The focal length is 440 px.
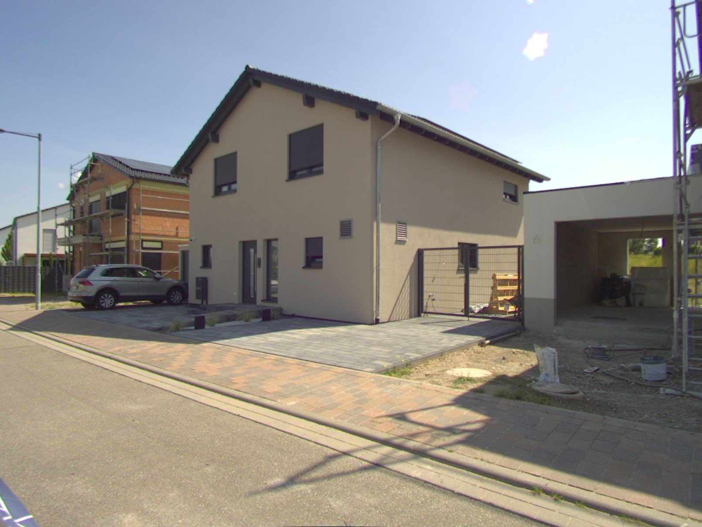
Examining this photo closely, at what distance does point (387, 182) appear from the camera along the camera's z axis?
11.4m

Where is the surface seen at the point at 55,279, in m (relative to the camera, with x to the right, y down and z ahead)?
(-21.09, 1.09, 30.53)

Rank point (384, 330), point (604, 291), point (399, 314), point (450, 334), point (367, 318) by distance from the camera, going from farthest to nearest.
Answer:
point (604, 291), point (399, 314), point (367, 318), point (384, 330), point (450, 334)

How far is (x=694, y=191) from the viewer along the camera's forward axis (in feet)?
27.7

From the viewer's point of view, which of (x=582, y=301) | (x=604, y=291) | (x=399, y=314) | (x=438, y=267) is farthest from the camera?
(x=604, y=291)

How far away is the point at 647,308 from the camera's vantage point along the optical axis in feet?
44.1

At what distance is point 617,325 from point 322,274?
7.06 metres

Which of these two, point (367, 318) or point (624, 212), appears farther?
point (367, 318)

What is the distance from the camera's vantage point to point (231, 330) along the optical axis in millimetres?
10075

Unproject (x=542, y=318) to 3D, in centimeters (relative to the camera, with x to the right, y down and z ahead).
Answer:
(442, 123, 1027)

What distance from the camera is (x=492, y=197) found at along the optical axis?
16137mm

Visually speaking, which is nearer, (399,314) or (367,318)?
(367,318)

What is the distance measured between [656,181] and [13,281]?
35382 millimetres

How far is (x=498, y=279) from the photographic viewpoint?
529 inches

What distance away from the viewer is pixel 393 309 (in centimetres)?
1161

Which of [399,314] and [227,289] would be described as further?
[227,289]

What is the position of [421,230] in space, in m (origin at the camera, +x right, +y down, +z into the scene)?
(2.01, -0.92, 12.60)

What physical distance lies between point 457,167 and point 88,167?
19214 mm

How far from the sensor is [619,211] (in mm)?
9358

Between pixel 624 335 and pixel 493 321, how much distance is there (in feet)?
8.82

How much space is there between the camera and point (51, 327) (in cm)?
1102

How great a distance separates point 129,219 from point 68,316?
29.3ft

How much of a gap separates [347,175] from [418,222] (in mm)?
2508
